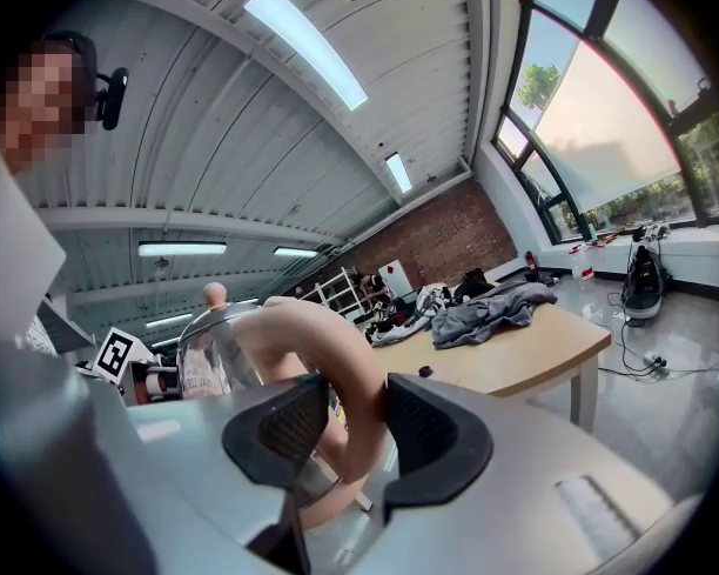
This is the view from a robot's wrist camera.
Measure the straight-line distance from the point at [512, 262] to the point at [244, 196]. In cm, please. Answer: 500 centimeters
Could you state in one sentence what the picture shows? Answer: The picture shows a wide-angle view of a gripper grasping the curved handle of a clear container in a bright room with a cluttered wooden table.
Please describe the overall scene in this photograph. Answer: A gripper with black, textured jaws holds a beige, curved handle that appears to belong to a transparent container. Behind it stands a light wooden table with grey fabric and other items piled on top, in a room with a brick wall, large windows and a white corrugated ceiling fitted with bright strip lights. Cables and further objects lie on the shiny floor near the windows, and part of a person with a pixelated face is visible at the upper left.
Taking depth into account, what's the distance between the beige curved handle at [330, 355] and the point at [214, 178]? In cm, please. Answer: 241 centimeters
